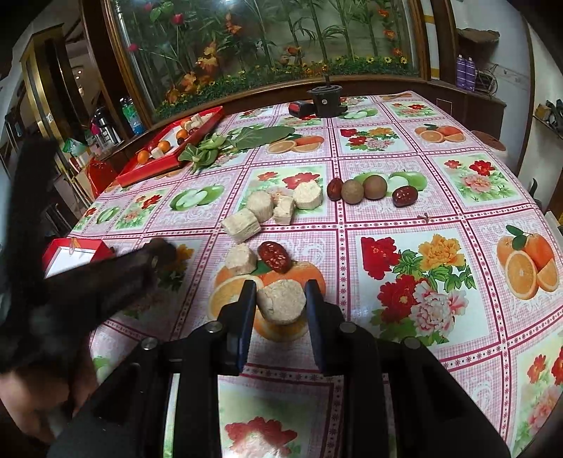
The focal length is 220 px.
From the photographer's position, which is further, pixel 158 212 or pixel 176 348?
pixel 158 212

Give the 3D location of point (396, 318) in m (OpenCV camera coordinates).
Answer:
(0.075, 0.055, 0.117)

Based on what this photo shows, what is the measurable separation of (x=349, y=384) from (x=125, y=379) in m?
0.068

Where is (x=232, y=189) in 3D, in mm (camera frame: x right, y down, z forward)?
(-57, -53, 259)

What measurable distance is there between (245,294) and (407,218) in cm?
15.2

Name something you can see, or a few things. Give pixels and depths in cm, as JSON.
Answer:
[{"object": "pale round fruit chunk", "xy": [282, 305], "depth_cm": 11.0}, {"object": "red date", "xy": [274, 256], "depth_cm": 15.8}, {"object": "black pot", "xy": [326, 100], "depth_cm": 35.9}]

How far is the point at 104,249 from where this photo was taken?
0.216m

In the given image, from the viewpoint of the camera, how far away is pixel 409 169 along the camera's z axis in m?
0.214

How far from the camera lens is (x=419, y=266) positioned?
136mm

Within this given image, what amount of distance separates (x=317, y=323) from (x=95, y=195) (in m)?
1.652

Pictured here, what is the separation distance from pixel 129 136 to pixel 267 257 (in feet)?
5.491

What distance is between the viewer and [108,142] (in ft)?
4.100

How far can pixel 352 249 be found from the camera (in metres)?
0.164

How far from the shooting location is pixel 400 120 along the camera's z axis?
1.010ft

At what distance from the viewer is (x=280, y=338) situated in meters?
0.128

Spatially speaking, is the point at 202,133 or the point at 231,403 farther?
the point at 202,133

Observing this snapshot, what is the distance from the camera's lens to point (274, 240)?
0.617 ft
